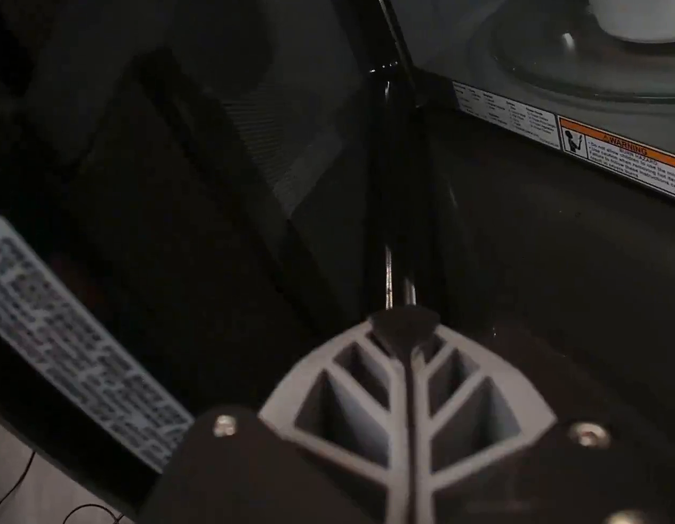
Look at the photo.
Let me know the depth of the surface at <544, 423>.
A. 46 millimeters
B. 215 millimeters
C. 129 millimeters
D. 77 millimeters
D

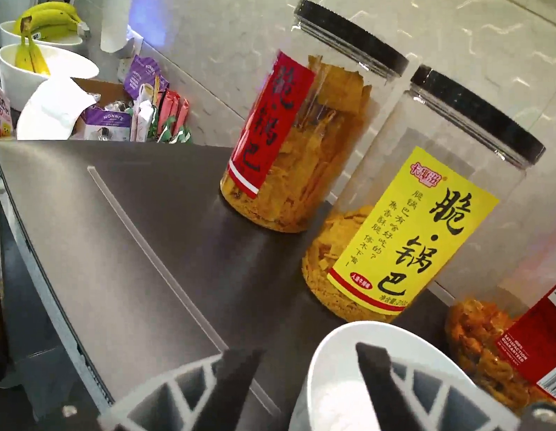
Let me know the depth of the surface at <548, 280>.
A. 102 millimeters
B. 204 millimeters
B

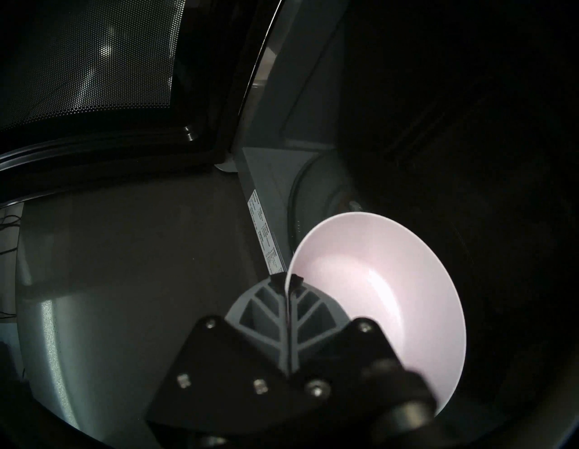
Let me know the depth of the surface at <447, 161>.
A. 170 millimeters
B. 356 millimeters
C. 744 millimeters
B

